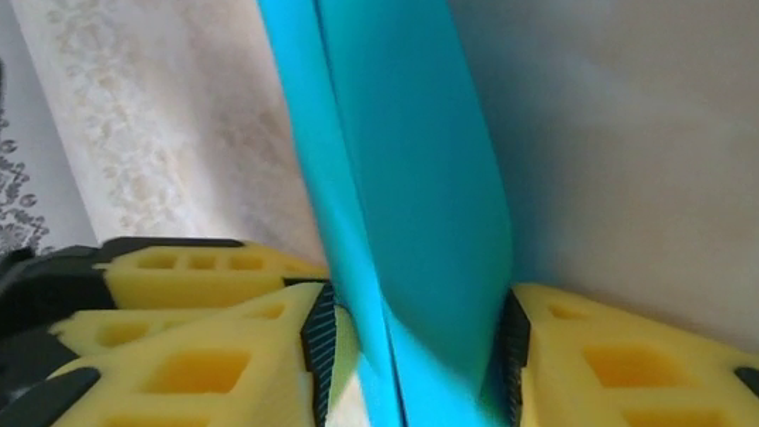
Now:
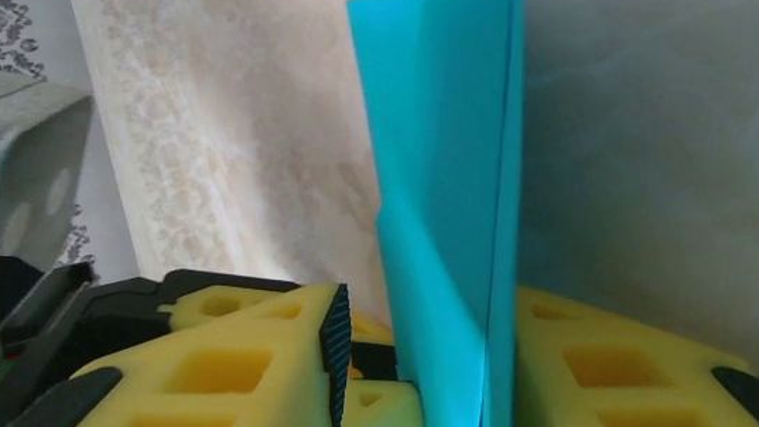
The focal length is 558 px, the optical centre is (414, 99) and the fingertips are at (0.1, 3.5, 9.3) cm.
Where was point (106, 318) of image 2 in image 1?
[41, 278]
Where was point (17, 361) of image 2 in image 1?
out of view
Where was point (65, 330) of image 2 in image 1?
out of view
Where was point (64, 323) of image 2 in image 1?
out of view
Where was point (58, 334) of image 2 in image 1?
out of view
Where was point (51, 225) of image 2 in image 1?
out of view
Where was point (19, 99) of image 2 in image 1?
out of view
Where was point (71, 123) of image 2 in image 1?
out of view
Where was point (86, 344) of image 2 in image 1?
[23, 302]
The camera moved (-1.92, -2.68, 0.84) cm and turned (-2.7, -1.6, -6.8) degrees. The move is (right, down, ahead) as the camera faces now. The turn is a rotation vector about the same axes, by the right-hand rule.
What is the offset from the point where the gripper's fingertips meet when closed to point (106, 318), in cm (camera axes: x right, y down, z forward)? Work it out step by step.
Same point in image 1: (41, 278)
Lens distortion: small
With the camera's turn undone = (41, 278) rotated by (2.7, 1.6, 6.8) degrees = (51, 204)
Shift in y = 204 - 318 = -114 px
Pixels from centre = 204 - 99 = 105 px
Depth = (focal length * move down - pixels from centre * move ahead) / shift = (558 * (-2.68) - 105 * 0.84) / (-114) = (-1495.44 - 88.2) / (-114) = -1583.64 / (-114) = 13.9 cm
Right of the camera = (x - centre x) * depth / focal length = (106 - 414) * 13.9 / 558 = -7.7 cm
Down from the camera = (y - centre y) * depth / focal length = (318 - 99) * 13.9 / 558 = 5.5 cm
From the fingertips = (right, down, depth) - fingertips = (-7.7, 5.5, 13.9) - (0.1, 3.5, 9.3) = (-7.8, 2.0, 4.6) cm
Between the fingers? no
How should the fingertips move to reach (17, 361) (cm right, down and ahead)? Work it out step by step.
Same point in image 1: out of view, so can't triangulate
Depth by eye ~ 12.1 cm
Right of the camera = (x - centre x) * depth / focal length = (17 - 414) * 12.1 / 558 = -8.6 cm
Down from the camera = (y - centre y) * depth / focal length = (361 - 99) * 12.1 / 558 = 5.7 cm
From the fingertips = (right, down, depth) - fingertips = (-8.6, 5.7, 12.1) - (0.1, 3.5, 9.3) = (-8.7, 2.2, 2.8) cm
Between the fingers? no
